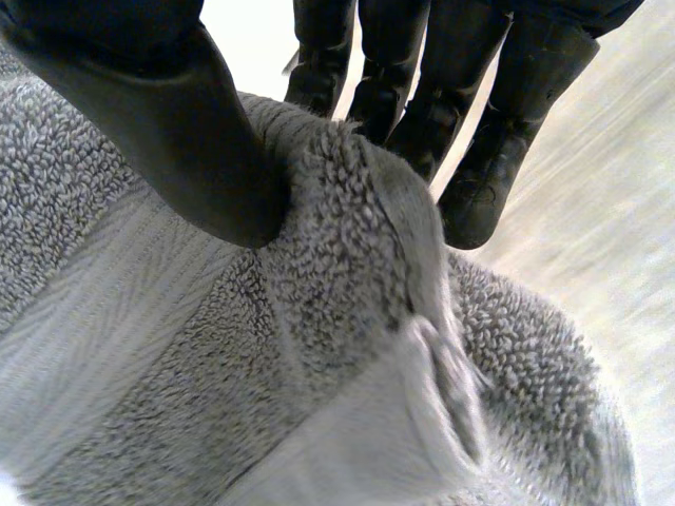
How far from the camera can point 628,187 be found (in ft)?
1.746

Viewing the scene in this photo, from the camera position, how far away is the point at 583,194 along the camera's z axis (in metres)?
0.563

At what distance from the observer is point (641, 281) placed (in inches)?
20.32

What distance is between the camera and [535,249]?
595 mm

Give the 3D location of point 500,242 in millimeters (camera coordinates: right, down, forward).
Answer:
(251, -10, 625)

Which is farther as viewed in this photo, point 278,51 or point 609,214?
point 278,51

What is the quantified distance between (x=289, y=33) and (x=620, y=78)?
1.978 feet

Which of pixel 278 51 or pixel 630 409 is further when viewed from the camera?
pixel 278 51

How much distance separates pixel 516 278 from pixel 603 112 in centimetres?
25.3

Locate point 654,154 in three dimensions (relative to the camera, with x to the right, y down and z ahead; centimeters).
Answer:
(40.4, -12.0, 51.8)

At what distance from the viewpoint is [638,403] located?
51.0 cm

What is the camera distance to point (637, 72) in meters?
0.535

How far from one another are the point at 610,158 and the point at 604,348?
250mm

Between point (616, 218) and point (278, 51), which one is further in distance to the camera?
point (278, 51)

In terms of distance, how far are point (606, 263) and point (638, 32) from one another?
30.4 cm

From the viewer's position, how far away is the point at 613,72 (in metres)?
0.551

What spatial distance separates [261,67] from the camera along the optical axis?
899 millimetres

